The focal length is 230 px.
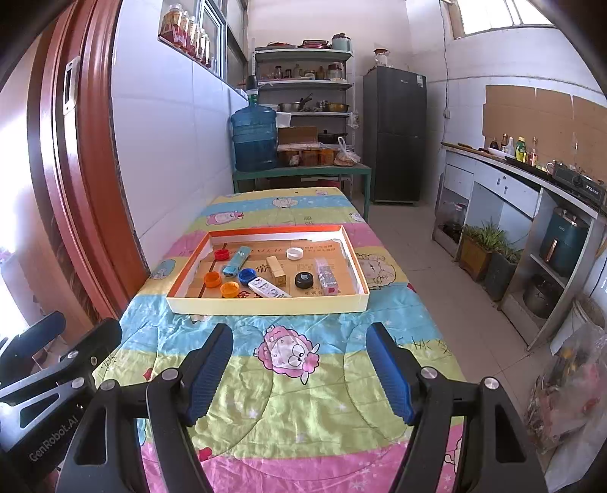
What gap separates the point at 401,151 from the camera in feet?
6.48

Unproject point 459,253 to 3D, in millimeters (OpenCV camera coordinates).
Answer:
(1039, -78, 1267)

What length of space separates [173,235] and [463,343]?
117.4 cm

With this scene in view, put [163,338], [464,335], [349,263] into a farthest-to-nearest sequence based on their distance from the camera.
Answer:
[464,335]
[349,263]
[163,338]

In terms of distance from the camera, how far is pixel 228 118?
1070 mm

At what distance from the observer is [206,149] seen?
77.7cm

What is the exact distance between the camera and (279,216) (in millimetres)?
633

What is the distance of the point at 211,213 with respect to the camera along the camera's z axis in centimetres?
69.9

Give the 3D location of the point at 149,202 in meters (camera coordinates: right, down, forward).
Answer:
(-0.334, -0.139, 0.424)

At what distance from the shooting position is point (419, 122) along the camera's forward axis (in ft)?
5.87

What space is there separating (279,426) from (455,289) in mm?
1304

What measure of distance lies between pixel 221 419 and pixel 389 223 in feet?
6.40

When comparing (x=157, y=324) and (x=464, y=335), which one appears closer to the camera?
(x=157, y=324)

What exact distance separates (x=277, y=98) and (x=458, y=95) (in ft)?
6.07

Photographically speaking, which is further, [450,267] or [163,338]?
[450,267]

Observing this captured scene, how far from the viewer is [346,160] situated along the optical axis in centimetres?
125.4

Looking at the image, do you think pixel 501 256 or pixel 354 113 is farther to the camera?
pixel 354 113

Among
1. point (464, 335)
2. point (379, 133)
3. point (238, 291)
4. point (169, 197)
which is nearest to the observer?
point (238, 291)

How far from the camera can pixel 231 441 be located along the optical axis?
17.1cm

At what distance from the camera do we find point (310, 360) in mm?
257

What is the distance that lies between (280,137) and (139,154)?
1057 millimetres

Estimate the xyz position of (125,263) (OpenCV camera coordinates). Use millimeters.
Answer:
(-330, -3, 349)

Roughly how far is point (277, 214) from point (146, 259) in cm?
37.2
